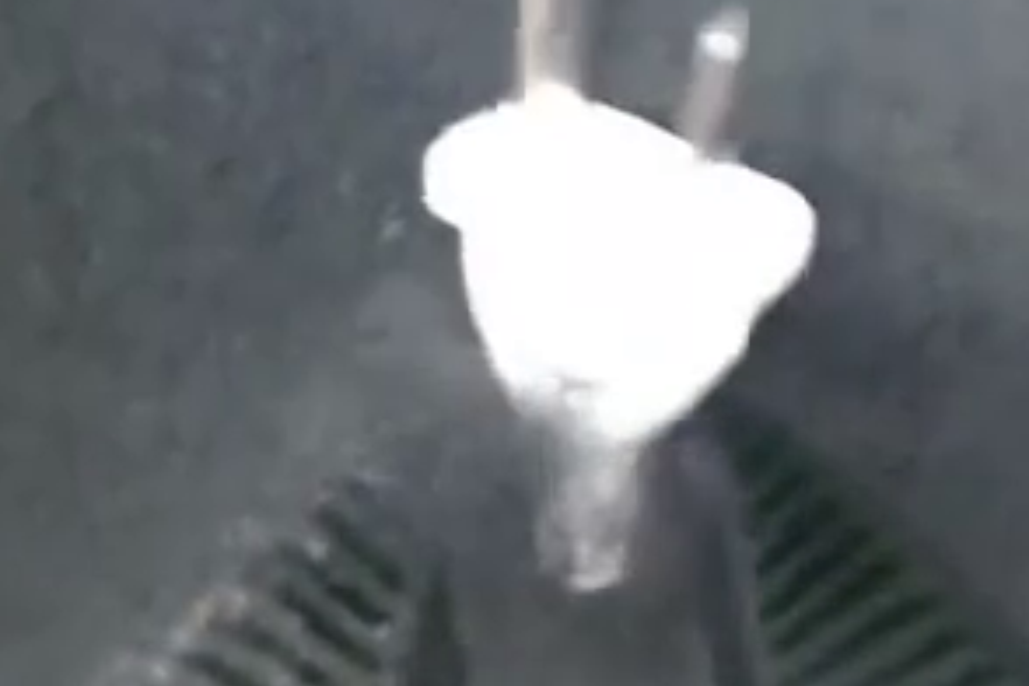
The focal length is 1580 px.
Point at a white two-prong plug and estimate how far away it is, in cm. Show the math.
Pixel: (628, 253)
Edge pixels: (469, 303), (797, 194)
Span in the image = sqrt((797 - 469)^2 + (303 - 194)^2) = 346 px
Physical span: about 2.5 cm
Depth = focal length * physical span / span in the image = 1580 * 2.5 / 346 = 11.4 cm
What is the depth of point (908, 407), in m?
0.120
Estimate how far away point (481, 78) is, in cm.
11.0
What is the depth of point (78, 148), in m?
0.113
